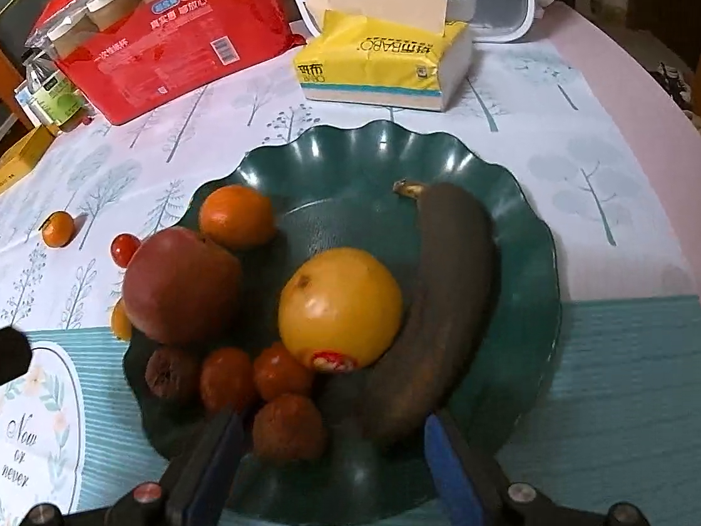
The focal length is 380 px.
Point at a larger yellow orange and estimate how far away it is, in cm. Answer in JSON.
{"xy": [340, 306], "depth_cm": 14.6}
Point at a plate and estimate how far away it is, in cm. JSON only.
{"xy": [326, 181], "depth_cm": 24.4}
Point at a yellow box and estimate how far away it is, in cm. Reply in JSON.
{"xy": [27, 151], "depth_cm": 50.3}
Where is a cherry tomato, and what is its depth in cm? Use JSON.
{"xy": [124, 244], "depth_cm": 26.0}
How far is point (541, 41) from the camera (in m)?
0.289
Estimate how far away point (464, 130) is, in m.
0.247
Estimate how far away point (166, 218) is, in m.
0.293
